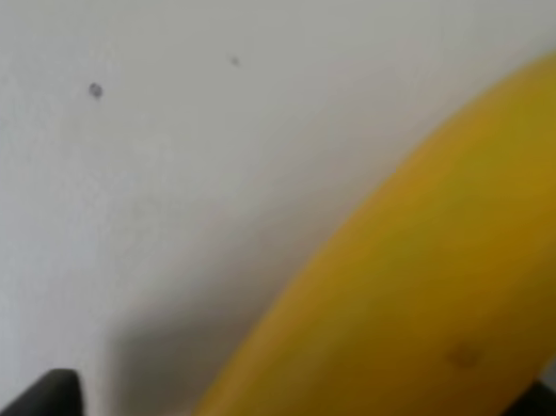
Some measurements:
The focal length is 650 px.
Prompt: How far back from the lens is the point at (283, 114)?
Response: 128 millimeters

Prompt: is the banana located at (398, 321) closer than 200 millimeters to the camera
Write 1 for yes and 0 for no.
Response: 1

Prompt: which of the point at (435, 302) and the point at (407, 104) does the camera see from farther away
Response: the point at (407, 104)

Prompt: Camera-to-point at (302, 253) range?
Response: 135 millimeters

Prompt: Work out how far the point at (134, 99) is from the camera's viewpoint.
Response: 128 millimeters

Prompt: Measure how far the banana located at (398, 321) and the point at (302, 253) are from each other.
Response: 38 millimeters

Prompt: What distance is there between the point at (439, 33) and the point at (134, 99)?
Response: 60 millimeters

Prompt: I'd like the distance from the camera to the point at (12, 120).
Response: 129 millimeters

